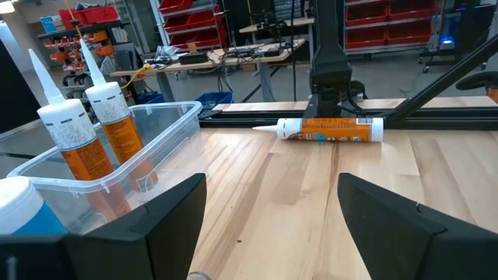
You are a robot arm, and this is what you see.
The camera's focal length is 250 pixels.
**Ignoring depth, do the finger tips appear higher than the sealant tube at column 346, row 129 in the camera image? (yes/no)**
No.

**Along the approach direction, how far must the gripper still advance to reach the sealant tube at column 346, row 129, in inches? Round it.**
The sealant tube at column 346, row 129 lies ahead of the gripper tips, along the gripper axis, by 15 inches.

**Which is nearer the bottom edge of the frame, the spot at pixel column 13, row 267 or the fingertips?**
The spot at pixel column 13, row 267 is nearer the bottom of the frame than the fingertips.

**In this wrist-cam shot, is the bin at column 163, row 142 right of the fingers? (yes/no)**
No.

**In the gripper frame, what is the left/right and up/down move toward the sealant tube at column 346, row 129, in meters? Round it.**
The alignment correction needed for the sealant tube at column 346, row 129 in the end effector's frame is 0.18 meters to the right and 0.09 meters down.

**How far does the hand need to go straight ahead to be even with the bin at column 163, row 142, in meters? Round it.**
The remaining forward travel before the fingers are even with the bin at column 163, row 142 is 0.23 meters.

